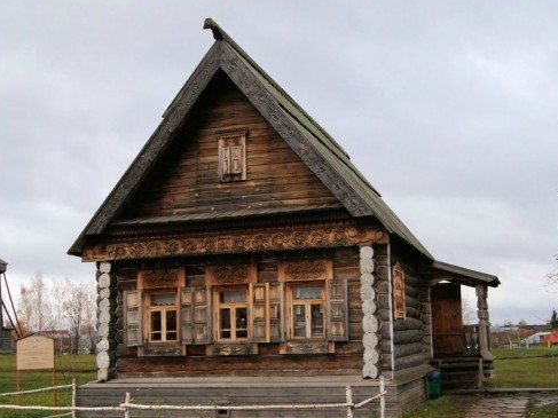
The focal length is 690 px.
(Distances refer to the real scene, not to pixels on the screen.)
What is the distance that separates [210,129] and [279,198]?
7.39 ft

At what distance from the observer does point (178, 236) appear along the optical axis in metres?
14.9

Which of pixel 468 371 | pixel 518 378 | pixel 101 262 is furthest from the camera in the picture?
pixel 518 378

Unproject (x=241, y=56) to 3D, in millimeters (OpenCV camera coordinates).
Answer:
(-795, -3238, 14970)

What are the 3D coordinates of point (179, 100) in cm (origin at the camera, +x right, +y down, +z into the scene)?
(-205, -224, 1456)

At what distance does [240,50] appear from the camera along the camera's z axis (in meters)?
15.5

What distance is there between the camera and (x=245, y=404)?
1341cm

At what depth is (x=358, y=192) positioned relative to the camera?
516 inches

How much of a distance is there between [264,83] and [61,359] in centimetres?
3076

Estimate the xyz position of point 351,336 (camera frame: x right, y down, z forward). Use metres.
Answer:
(1.45, 2.55, 13.70)

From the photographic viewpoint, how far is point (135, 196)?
15480mm

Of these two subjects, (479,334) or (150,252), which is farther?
(479,334)

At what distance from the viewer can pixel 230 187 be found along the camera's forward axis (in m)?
14.9

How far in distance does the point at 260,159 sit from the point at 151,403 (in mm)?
5619

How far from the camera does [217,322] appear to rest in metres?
14.7

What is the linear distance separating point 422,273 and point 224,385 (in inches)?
288

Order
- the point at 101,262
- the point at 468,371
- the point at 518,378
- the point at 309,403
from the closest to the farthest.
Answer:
the point at 309,403, the point at 101,262, the point at 468,371, the point at 518,378

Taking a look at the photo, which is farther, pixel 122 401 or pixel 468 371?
pixel 468 371

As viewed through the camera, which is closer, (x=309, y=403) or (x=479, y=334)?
(x=309, y=403)

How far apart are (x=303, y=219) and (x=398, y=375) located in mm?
3720

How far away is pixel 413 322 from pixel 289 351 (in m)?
4.02

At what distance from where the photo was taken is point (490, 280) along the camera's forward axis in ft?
63.9

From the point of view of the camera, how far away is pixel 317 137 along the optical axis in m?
17.2
